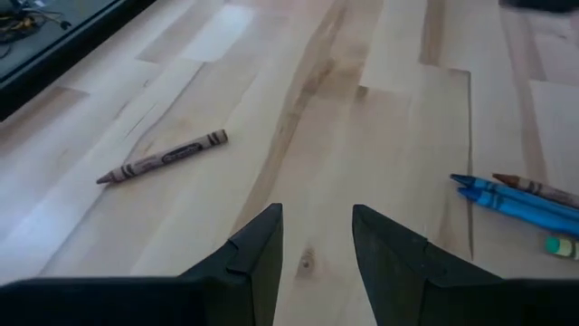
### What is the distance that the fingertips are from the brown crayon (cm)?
13.9 centimeters

